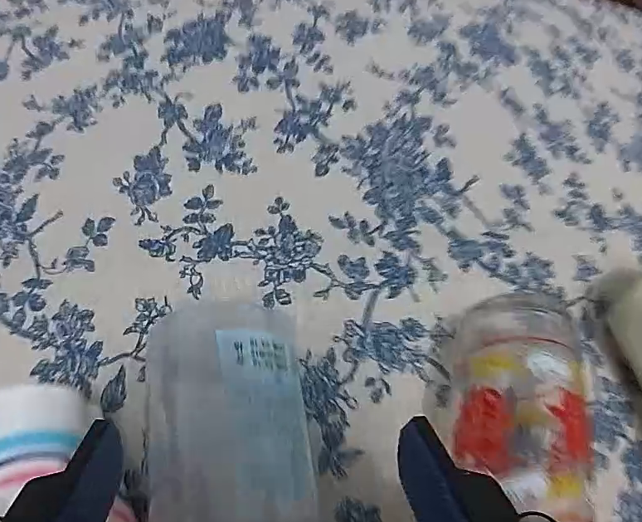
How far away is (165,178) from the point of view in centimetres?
25.9

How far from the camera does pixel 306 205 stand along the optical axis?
0.855 ft

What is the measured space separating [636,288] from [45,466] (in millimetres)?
248

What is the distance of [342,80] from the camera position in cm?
32.3

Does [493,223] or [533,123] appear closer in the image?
[493,223]

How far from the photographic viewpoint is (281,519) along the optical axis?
13.6 centimetres

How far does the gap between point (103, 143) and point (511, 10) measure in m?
0.393

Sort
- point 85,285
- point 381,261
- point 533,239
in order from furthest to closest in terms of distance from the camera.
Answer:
point 533,239, point 381,261, point 85,285

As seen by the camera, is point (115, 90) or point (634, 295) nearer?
point (634, 295)

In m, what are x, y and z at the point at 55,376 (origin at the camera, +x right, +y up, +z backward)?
(-0.114, -0.049, -0.195)

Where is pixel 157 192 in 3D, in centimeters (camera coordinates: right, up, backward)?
(-8.4, 3.6, -25.5)

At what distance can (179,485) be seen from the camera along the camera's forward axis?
13.7cm

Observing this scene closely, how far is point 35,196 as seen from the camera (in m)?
0.244

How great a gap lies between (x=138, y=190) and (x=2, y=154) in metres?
0.099

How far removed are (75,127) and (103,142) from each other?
25mm

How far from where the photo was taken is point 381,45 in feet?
1.163

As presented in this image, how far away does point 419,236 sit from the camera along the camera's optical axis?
25.9cm

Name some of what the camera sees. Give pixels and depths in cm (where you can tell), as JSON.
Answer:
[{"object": "striped paper cup", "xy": [26, 431], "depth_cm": 13.3}, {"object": "frosted plastic cup", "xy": [230, 422], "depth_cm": 14.6}, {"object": "blue floral tablecloth", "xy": [263, 132], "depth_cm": 28.7}, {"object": "printed glass", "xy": [528, 406]}]
